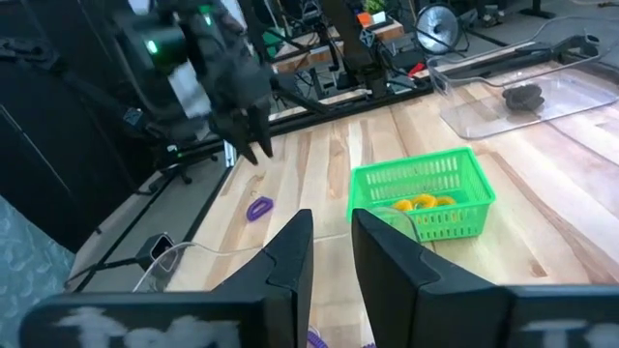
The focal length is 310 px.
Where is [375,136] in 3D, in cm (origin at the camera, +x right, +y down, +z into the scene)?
(13.5, -7.0, 63.1)

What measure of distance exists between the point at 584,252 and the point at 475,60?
1.899 feet

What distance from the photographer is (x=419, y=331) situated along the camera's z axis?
2.37 inches

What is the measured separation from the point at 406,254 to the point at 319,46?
5.996 feet

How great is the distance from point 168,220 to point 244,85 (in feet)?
7.891

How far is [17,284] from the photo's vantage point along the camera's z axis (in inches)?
73.48

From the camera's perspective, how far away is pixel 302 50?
182.2 cm

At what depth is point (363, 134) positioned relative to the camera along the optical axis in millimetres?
655

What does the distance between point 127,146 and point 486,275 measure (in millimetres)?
3412

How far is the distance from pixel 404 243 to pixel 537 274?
291mm

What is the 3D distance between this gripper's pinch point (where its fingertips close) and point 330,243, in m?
0.313

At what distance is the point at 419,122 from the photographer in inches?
24.56

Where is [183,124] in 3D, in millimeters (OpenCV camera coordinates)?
(-152, -58, 382)

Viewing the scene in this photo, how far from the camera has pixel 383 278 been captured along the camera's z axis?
0.077 metres

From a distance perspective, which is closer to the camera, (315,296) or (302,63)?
(315,296)

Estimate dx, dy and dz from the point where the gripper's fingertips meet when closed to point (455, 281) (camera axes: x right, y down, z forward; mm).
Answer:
(18, 3, -48)

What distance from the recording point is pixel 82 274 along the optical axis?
7.419 ft

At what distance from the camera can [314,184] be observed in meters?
0.549

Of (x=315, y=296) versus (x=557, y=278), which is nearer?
(x=557, y=278)

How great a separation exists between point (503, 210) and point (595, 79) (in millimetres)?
370

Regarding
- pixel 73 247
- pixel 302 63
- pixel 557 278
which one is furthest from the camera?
pixel 73 247

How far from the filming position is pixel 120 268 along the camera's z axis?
2.153m

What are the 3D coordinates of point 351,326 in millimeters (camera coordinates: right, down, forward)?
(42, 150, 304)

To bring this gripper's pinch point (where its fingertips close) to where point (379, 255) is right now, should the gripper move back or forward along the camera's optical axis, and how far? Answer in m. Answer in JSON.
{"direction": "back", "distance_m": 0.030}

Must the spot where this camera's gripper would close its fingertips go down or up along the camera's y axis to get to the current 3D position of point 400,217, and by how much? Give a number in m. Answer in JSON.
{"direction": "down", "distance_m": 0.030}

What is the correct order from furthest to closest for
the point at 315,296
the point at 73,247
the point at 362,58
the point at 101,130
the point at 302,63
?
the point at 101,130, the point at 73,247, the point at 302,63, the point at 362,58, the point at 315,296

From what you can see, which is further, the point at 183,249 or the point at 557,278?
the point at 183,249
